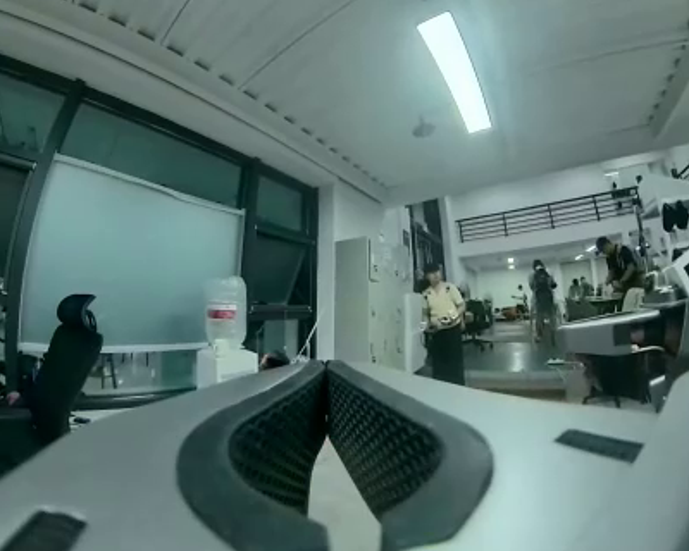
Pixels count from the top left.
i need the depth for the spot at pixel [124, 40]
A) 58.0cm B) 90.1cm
B)
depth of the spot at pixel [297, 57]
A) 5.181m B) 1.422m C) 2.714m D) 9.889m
B)
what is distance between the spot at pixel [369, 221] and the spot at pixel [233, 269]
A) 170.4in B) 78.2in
B)
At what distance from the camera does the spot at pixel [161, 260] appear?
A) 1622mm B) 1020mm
A)
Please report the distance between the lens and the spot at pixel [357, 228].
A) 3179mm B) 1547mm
A)
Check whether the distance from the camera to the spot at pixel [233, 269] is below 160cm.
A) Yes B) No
B)
